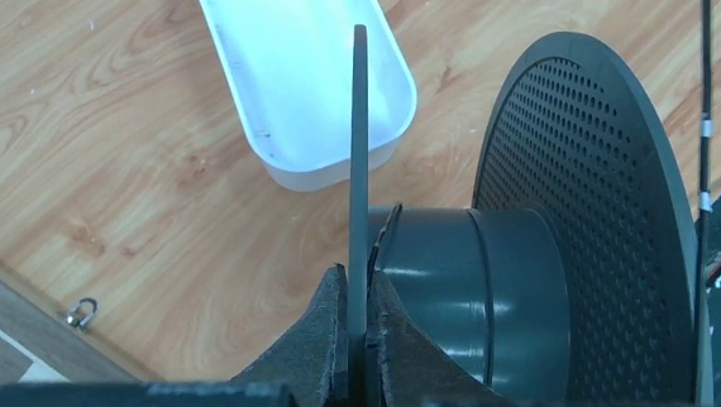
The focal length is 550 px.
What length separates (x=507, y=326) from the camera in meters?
0.155

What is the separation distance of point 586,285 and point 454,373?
0.078 meters

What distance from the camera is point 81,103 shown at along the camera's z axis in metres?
0.394

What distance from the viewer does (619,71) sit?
13.0 cm

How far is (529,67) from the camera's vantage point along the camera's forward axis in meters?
0.186

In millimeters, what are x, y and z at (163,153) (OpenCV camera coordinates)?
(-140, -35, 390)

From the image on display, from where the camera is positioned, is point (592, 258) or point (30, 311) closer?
point (592, 258)

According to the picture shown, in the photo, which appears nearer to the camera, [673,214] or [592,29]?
[673,214]

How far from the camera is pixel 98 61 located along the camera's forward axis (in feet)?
1.313

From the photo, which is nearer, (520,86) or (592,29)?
(520,86)

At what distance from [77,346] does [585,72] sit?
13.00 inches

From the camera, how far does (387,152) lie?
348mm

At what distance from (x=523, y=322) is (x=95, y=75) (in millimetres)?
364

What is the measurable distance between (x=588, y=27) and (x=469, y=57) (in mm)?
99

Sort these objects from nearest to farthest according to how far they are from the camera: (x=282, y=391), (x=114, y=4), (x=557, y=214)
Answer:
1. (x=282, y=391)
2. (x=557, y=214)
3. (x=114, y=4)

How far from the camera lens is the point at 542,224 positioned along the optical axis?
172 millimetres

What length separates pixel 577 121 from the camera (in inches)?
5.87

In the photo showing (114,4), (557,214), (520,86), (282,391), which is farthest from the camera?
(114,4)

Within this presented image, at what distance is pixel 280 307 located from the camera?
0.373 metres

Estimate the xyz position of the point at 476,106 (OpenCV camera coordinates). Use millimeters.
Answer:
(86, -72, 408)

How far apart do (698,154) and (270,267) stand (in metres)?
0.329

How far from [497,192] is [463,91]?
21.1 centimetres

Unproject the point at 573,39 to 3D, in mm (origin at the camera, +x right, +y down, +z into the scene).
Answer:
(61, -47, 155)
